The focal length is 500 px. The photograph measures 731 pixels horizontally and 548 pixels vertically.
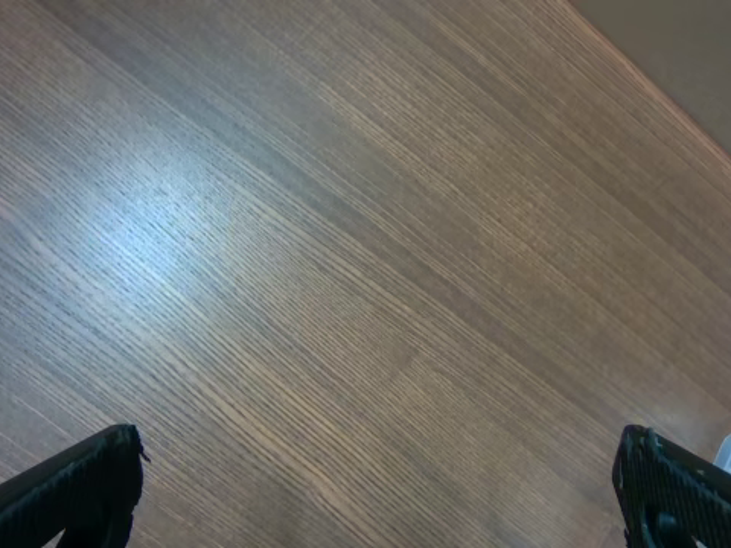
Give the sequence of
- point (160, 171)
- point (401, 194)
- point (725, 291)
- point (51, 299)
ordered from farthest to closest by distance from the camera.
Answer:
1. point (725, 291)
2. point (401, 194)
3. point (160, 171)
4. point (51, 299)

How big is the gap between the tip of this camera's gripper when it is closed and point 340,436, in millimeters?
186

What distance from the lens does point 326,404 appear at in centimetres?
27.4

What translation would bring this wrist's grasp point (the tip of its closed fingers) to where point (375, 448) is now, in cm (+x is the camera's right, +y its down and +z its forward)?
(0.3, 6.3, 17.9)

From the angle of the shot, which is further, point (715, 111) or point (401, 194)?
point (715, 111)

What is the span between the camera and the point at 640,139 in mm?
352

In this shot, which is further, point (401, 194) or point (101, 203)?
point (401, 194)

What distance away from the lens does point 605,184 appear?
339mm

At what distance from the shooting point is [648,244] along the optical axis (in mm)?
336

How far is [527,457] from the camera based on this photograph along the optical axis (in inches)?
11.40

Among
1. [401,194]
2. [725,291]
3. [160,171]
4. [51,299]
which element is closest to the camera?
[51,299]

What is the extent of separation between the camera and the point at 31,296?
10.10 inches

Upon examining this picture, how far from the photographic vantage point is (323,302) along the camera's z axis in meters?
0.285

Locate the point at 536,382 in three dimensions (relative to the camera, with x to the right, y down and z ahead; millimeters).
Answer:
(105, 67, 300)

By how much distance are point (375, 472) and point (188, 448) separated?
0.327 ft

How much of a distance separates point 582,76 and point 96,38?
32.0 cm

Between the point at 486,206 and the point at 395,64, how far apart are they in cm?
11.1

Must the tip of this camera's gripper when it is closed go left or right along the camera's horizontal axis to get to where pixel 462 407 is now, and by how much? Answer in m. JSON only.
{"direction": "right", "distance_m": 0.054}

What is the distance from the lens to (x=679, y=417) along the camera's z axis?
0.314m

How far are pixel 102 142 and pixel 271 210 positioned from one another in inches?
3.92

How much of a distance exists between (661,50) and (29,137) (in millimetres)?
410

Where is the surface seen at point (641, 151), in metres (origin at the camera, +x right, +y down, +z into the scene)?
(0.201, -0.089, 0.350)

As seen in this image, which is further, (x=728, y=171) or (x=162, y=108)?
(x=728, y=171)

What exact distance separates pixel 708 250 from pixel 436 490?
259mm

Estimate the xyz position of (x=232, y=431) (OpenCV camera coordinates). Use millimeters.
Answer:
(-70, 83, 262)

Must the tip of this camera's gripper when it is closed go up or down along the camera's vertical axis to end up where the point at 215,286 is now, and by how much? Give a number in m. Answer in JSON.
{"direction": "up", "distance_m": 0.027}

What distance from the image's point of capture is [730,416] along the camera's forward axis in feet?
1.055
